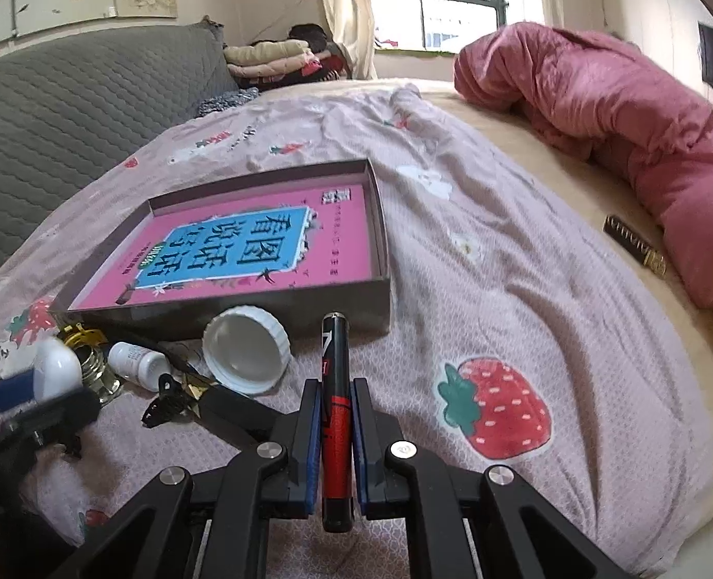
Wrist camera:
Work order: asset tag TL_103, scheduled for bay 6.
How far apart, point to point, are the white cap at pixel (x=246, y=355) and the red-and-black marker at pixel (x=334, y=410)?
3.6 inches

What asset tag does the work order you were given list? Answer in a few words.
TL_103

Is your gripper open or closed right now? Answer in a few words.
Closed on an object

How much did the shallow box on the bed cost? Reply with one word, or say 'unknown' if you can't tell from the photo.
Unknown

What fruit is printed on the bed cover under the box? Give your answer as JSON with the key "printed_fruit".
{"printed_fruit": "strawberry"}

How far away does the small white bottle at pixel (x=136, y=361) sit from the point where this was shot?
6.5 inches

